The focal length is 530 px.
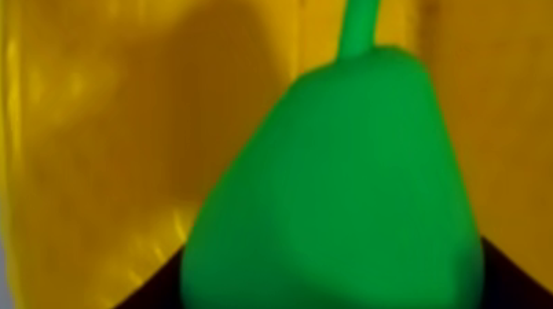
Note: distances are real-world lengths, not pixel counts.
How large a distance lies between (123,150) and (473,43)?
6.07 inches

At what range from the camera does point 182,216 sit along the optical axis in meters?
0.255

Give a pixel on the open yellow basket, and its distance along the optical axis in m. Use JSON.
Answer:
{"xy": [99, 117], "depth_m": 0.201}

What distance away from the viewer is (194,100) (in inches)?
9.77

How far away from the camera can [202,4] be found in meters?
0.237

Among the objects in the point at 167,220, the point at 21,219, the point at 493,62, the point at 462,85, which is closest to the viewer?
the point at 21,219

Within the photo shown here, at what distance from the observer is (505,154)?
0.193m

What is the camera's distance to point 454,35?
0.224m

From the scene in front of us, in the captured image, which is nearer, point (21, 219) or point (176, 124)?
point (21, 219)

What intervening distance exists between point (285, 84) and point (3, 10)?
0.138m

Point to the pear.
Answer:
(339,241)

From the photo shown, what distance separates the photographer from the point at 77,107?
0.186 meters

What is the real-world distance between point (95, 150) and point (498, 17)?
165 mm

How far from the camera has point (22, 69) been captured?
0.152m

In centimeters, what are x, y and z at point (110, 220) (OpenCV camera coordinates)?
(-6.7, 2.6, 20.6)

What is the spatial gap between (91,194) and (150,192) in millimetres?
45

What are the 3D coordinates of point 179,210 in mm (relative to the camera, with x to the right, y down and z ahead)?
(-47, 27, 253)

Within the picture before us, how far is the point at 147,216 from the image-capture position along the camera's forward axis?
0.770ft

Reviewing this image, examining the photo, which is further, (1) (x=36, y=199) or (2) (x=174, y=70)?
(2) (x=174, y=70)
